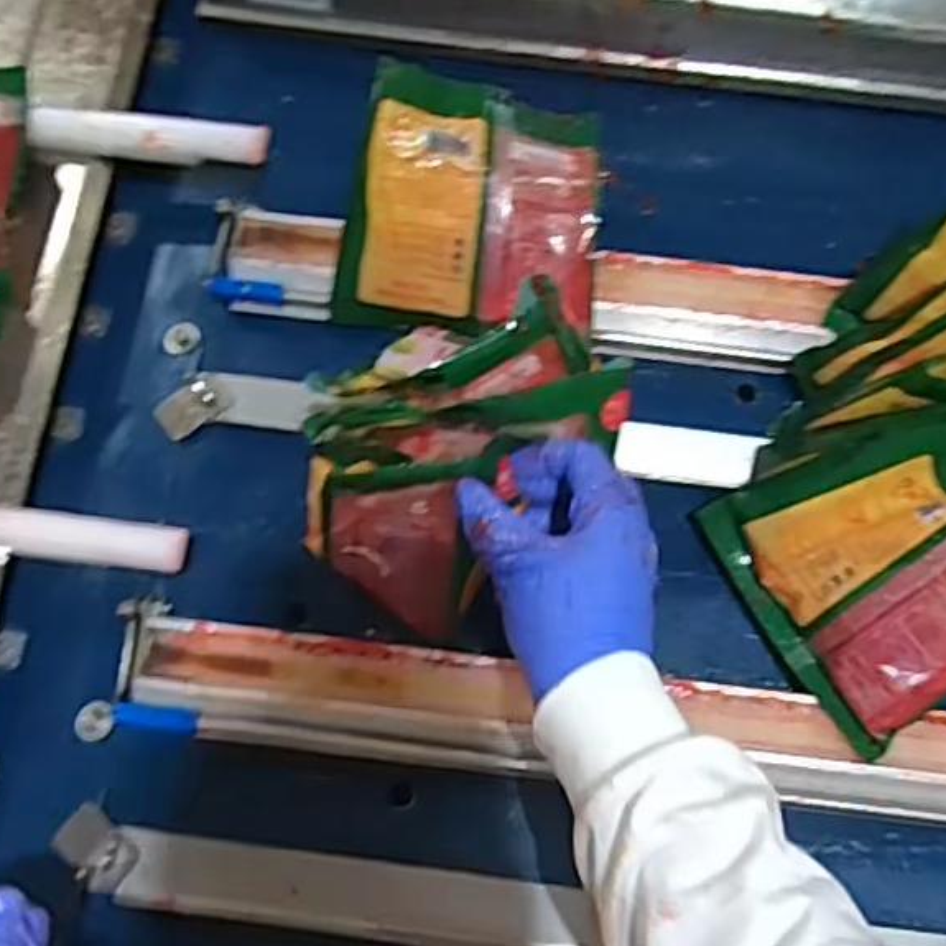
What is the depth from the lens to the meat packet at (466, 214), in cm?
53.5
